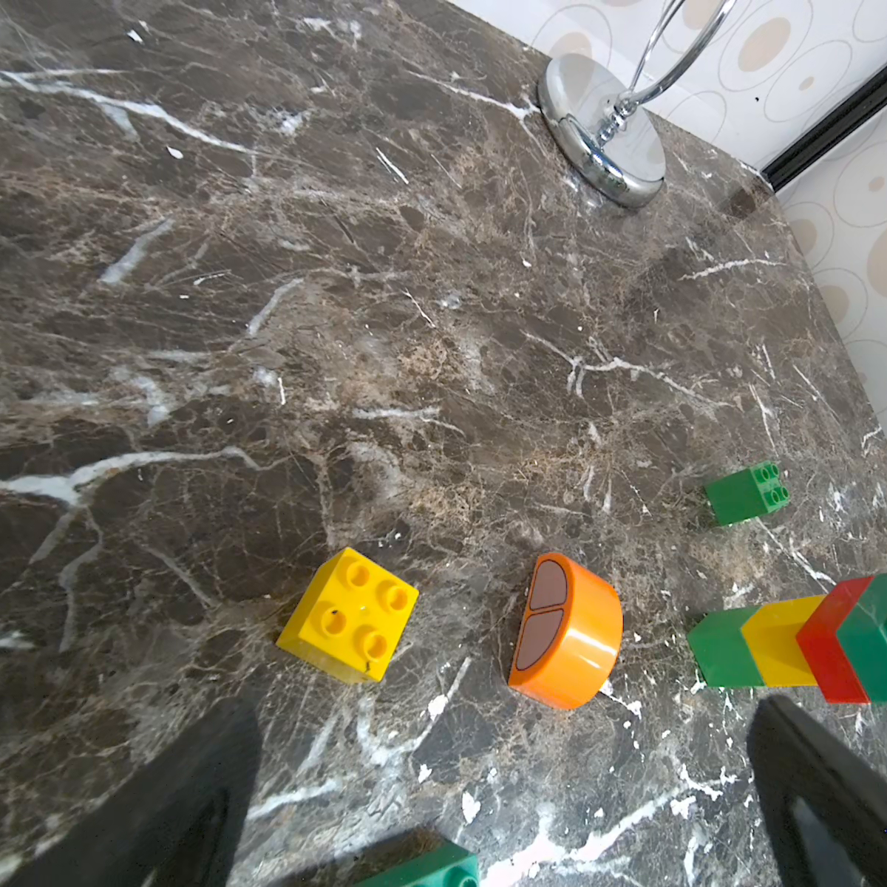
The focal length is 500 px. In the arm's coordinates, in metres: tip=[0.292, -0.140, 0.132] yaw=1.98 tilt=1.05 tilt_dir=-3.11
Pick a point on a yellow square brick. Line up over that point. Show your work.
Yellow square brick: at (352, 614)
Where the gripper would land: (326, 721)
Gap right in the image ≈ -0.007 m (measured in the arm's xy plane; from this camera angle, the point appears right of the landing spot)
Gap up in the image ≈ 0.030 m
Image right, in the arm's axes = (cos(yaw), sin(yaw)) = (cos(1.98), sin(1.98)) = (-0.398, 0.917)
Image up, in the arm's axes = (-sin(yaw), cos(yaw)) = (-0.917, -0.398)
Move = gap right × image right + gap up × image up = -0.007 × (-0.398, 0.917) + 0.030 × (-0.917, -0.398) = (-0.025, -0.018) m
New position = tip + move = (0.292, -0.140) + (-0.025, -0.018) = (0.267, -0.158) m
Length of the move = √((-0.025)² + (-0.018)²) = 0.031 m
Lined up before the move (within 0.02 m)? 0.031 ≥ 0.02, so no
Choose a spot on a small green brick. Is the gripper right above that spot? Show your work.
Small green brick: at (751, 494)
Where the gripper would land: (326, 721)
Gap right in the image ≈ 0.264 m
Gap up in the image ≈ 0.130 m
Image right, in the arm's axes = (cos(yaw), sin(yaw)) = (cos(1.98), sin(1.98)) = (-0.398, 0.917)
Image up, in the arm's axes = (-sin(yaw), cos(yaw)) = (-0.917, -0.398)
Move = gap right × image right + gap up × image up = 0.264 × (-0.398, 0.917) + 0.130 × (-0.917, -0.398) = (-0.224, 0.190) m
New position = tip + move = (0.292, -0.140) + (-0.224, 0.190) = (0.068, 0.050) m
Length of the move = √((-0.224)² + 0.190²) = 0.294 m
Lined up (within 0.02 m)? 0.294 ≥ 0.02, so no
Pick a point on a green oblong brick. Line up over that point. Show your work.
Green oblong brick: at (869, 639)
Where the gripper would land: (326, 721)
Gap right in the image ≈ 0.203 m
Gap up in the image ≈ 0.029 m
Image right, in the arm's axes = (cos(yaw), sin(yaw)) = (cos(1.98), sin(1.98)) = (-0.398, 0.917)
Image up, in the arm's axes = (-sin(yaw), cos(yaw)) = (-0.917, -0.398)
Move = gap right × image right + gap up × image up = 0.203 × (-0.398, 0.917) + 0.029 × (-0.917, -0.398) = (-0.107, 0.175) m
New position = tip + move = (0.292, -0.140) + (-0.107, 0.175) = (0.185, 0.035) m
Length of the move = √((-0.107)² + 0.175²) = 0.205 m
Lined up before the move (within 0.02 m)? 0.205 ≥ 0.02, so no
